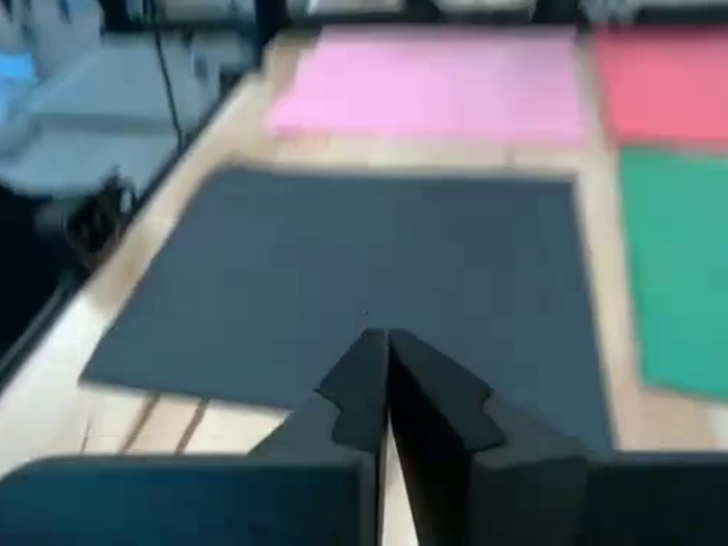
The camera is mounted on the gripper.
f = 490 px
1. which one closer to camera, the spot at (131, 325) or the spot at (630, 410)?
That's the spot at (630, 410).
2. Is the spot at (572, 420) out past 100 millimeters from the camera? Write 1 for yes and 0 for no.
1
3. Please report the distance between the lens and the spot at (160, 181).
The spot at (160, 181) sits about 470 millimeters away.
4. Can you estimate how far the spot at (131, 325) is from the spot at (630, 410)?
The distance is about 319 millimeters.
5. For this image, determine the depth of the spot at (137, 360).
It's about 319 millimeters away.
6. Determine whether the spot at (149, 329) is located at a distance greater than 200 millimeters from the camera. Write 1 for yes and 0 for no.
1
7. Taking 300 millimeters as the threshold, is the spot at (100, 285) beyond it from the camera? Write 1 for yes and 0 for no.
1
